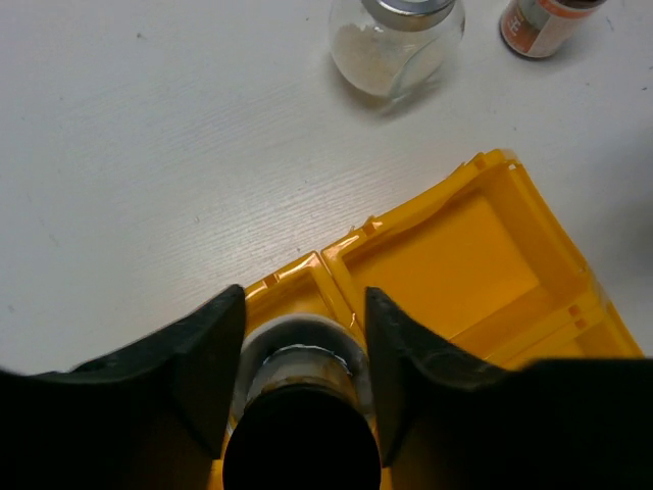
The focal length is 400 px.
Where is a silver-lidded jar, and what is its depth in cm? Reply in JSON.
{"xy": [391, 45], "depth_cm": 27.8}
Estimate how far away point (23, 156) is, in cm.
34.2
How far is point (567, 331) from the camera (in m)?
0.252
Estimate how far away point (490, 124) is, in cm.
35.4
